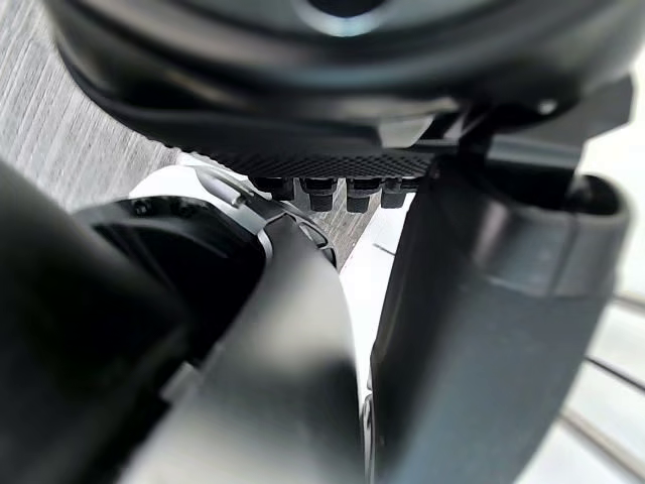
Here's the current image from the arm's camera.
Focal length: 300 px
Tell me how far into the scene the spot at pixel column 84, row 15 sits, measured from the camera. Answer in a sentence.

The estimated depth of the spot at pixel column 84, row 15 from the camera is 43 millimeters.

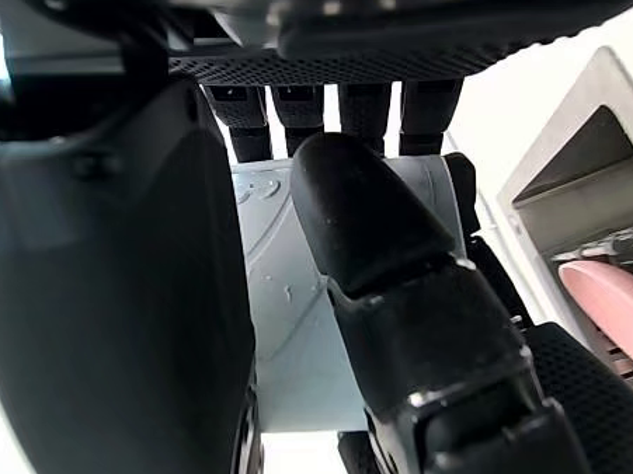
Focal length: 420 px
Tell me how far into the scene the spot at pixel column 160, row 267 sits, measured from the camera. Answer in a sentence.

The estimated depth of the spot at pixel column 160, row 267 from the camera is 51 millimeters.

